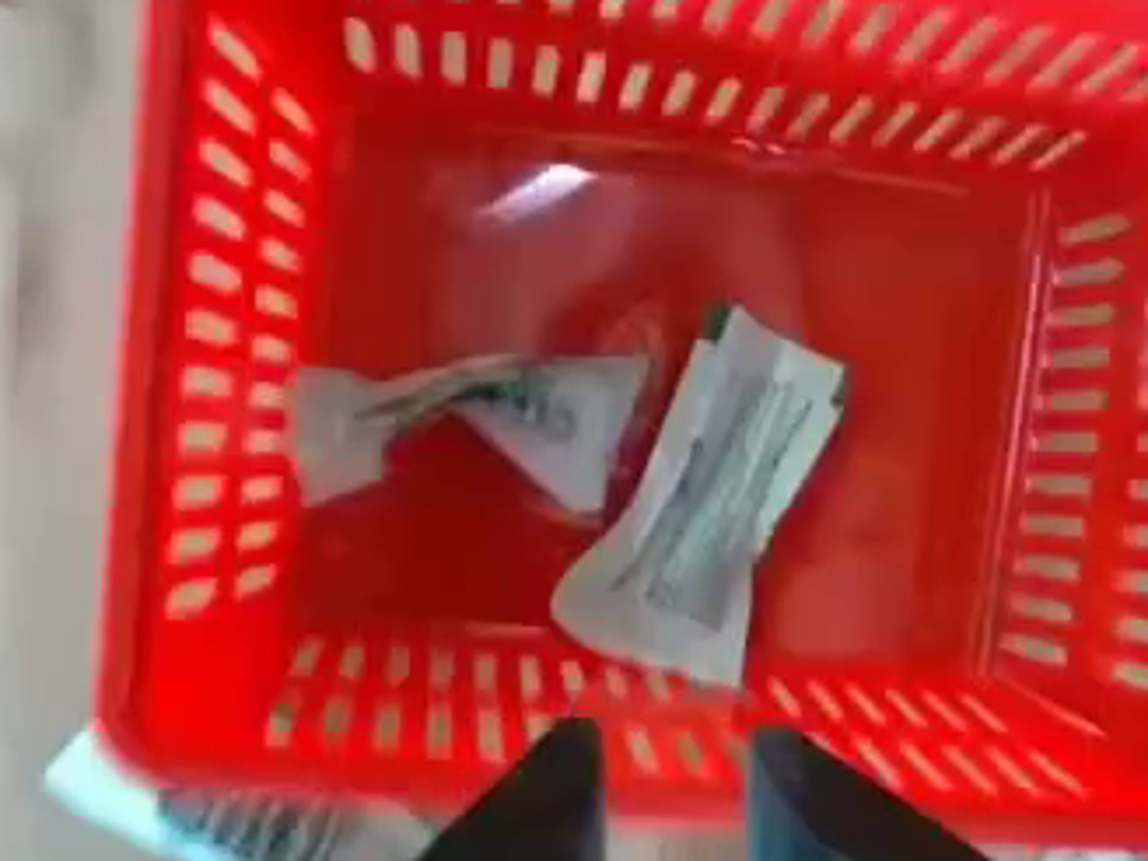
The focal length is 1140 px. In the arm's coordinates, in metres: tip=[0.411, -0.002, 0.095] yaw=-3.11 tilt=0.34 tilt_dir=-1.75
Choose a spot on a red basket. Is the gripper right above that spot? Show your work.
Red basket: pixel (246, 365)
Going straight down, the gripper lands at: (631, 713)
Offset right in the image: about -0.052 m
Offset up in the image: about 0.050 m
Image right, in the arm's axes = (cos(yaw), sin(yaw)) = (cos(-3.11), sin(-3.11)) = (-1.000, -0.032)
Image up, in the arm's axes = (-sin(yaw), cos(yaw)) = (0.032, -1.000)
Move = offset right * image right + offset up * image up = -0.052 * (-1.000, -0.032) + 0.050 * (0.032, -1.000) = (0.054, -0.048) m
Goal = tip + move = (0.411, -0.002) + (0.054, -0.048) = (0.465, -0.050) m
Distance to move = sqrt(0.054^2 + (-0.048)^2) = 0.072 m
Lined up (within 0.02 m)? 0.072 >= 0.02, so no
